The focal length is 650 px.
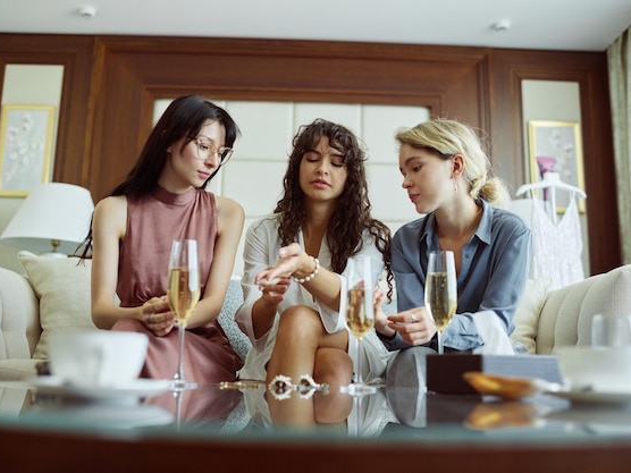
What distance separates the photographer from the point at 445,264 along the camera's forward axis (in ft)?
4.06

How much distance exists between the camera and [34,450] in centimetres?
50

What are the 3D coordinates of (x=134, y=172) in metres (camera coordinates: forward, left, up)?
(2.01, 0.56, 0.20)

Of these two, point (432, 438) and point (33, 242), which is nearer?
point (432, 438)

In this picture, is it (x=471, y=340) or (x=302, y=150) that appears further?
(x=302, y=150)

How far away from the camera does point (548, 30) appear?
3.81m

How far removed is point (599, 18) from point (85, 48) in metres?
2.99

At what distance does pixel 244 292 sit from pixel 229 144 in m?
0.47

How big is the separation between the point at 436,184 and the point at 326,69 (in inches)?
87.2

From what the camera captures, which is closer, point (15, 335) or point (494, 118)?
point (15, 335)

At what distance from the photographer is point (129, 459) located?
48 centimetres

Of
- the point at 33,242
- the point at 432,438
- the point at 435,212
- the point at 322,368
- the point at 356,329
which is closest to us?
the point at 432,438

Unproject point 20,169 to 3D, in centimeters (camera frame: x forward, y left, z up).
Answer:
(378, 172, 39)

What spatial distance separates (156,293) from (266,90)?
89.5 inches

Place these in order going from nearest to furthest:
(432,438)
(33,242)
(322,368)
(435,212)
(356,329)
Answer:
(432,438)
(356,329)
(322,368)
(435,212)
(33,242)

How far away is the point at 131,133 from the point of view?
3.81 meters

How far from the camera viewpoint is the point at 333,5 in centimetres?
357

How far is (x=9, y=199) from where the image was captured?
3.77m

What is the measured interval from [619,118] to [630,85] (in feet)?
0.66

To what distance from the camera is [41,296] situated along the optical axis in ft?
7.84

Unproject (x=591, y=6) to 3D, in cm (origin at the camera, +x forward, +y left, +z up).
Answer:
(358, -151, 126)

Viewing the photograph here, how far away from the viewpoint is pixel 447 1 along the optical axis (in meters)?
3.53

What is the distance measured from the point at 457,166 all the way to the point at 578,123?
2.37m
